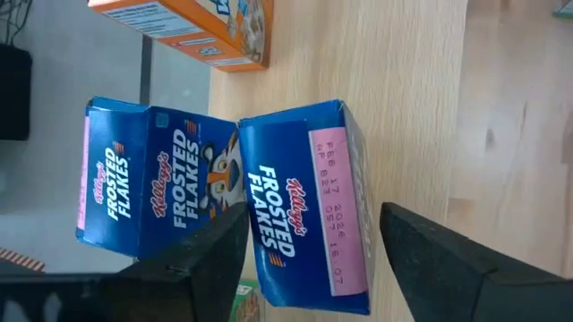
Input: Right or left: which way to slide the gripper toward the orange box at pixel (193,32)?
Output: left
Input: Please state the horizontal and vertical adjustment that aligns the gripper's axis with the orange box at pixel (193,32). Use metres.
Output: 0.065 metres left; 0.069 metres up
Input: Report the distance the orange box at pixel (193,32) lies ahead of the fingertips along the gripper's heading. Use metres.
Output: 0.083 metres
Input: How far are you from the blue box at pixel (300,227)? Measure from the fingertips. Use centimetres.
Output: 1.4 centimetres
